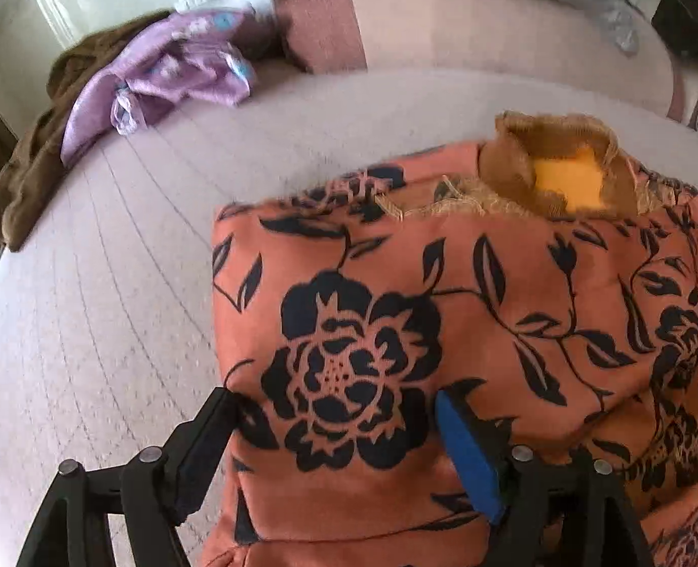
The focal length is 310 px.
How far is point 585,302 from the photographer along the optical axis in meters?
0.119

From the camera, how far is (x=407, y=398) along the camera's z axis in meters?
0.107

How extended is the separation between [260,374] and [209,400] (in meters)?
0.024

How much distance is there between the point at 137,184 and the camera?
0.762 ft

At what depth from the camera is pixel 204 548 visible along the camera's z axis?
86mm

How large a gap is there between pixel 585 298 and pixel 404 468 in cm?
11.6

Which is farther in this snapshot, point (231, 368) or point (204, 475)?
point (231, 368)

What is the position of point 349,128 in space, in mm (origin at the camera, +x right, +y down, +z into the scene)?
(2, -126, 230)

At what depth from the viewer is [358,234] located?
14.3 centimetres

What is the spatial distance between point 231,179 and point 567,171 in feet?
0.823

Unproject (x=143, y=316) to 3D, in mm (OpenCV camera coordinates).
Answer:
(-122, 18, 155)

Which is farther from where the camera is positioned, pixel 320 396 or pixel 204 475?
pixel 320 396

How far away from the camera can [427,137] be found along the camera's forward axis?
0.706ft

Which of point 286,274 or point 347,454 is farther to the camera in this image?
point 286,274

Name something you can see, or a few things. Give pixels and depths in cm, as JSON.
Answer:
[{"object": "orange floral garment", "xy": [434, 316], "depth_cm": 11.9}, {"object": "pale bed", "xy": [105, 341], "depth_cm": 14.8}]

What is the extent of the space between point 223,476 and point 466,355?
115 mm

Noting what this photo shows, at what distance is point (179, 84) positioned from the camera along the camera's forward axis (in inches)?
9.61

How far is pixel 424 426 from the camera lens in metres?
0.104
